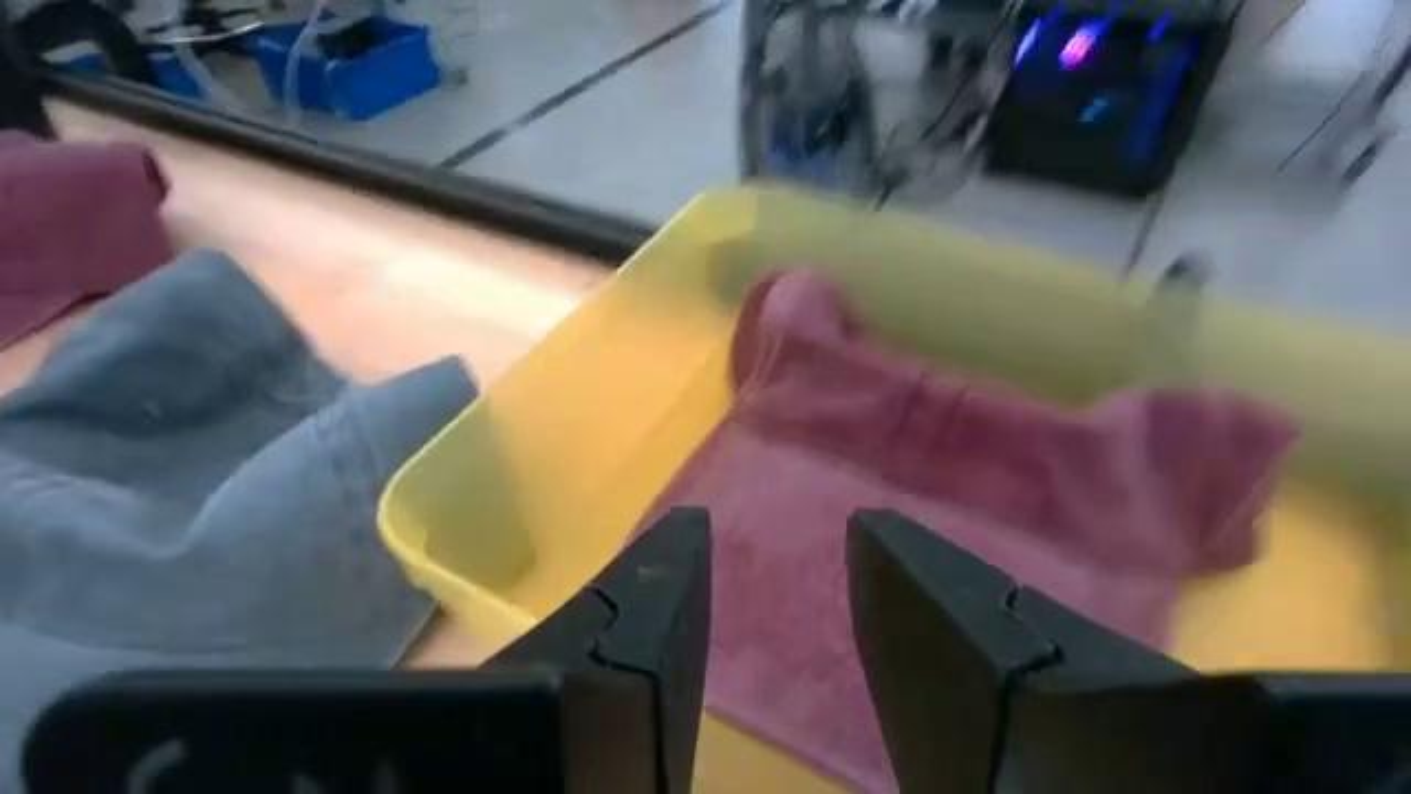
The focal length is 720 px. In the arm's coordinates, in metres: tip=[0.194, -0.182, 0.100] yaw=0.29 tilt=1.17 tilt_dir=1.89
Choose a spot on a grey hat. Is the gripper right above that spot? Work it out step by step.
Grey hat: at (199, 453)
Going straight down, the gripper lands at: (779, 733)
Gap right in the image ≈ -0.189 m
Gap up in the image ≈ 0.095 m
Image right, in the arm's axes = (cos(yaw), sin(yaw)) = (cos(0.29), sin(0.29)) = (0.958, 0.286)
Image up, in the arm's axes = (-sin(yaw), cos(yaw)) = (-0.286, 0.958)
Move = gap right × image right + gap up × image up = -0.189 × (0.958, 0.286) + 0.095 × (-0.286, 0.958) = (-0.208, 0.037) m
Goal = tip + move = (0.194, -0.182) + (-0.208, 0.037) = (-0.014, -0.145) m
Distance to move = √((-0.208)² + 0.037²) = 0.211 m
Lined up (within 0.02 m)? 0.211 ≥ 0.02, so no
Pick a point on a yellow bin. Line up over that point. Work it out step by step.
Yellow bin: at (525, 488)
Going straight down, the gripper lands at: (779, 733)
Gap right in the image ≈ -0.072 m
Gap up in the image ≈ 0.074 m
Image right, in the arm's axes = (cos(yaw), sin(yaw)) = (cos(0.29), sin(0.29)) = (0.958, 0.286)
Image up, in the arm's axes = (-sin(yaw), cos(yaw)) = (-0.286, 0.958)
Move = gap right × image right + gap up × image up = -0.072 × (0.958, 0.286) + 0.074 × (-0.286, 0.958) = (-0.090, 0.050) m
Goal = tip + move = (0.194, -0.182) + (-0.090, 0.050) = (0.104, -0.132) m
Distance to move = √((-0.090)² + 0.050²) = 0.103 m
Lined up before moving (within 0.02 m)? 0.103 ≥ 0.02, so no
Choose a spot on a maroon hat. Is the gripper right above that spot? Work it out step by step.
Maroon hat: at (84, 243)
Going straight down, the gripper lands at: (779, 733)
Gap right in the image ≈ -0.300 m
Gap up in the image ≈ 0.217 m
Image right, in the arm's axes = (cos(yaw), sin(yaw)) = (cos(0.29), sin(0.29)) = (0.958, 0.286)
Image up, in the arm's axes = (-sin(yaw), cos(yaw)) = (-0.286, 0.958)
Move = gap right × image right + gap up × image up = -0.300 × (0.958, 0.286) + 0.217 × (-0.286, 0.958) = (-0.349, 0.122) m
Goal = tip + move = (0.194, -0.182) + (-0.349, 0.122) = (-0.155, -0.060) m
Distance to move = √((-0.349)² + 0.122²) = 0.370 m
Lined up (within 0.02 m)? 0.370 ≥ 0.02, so no
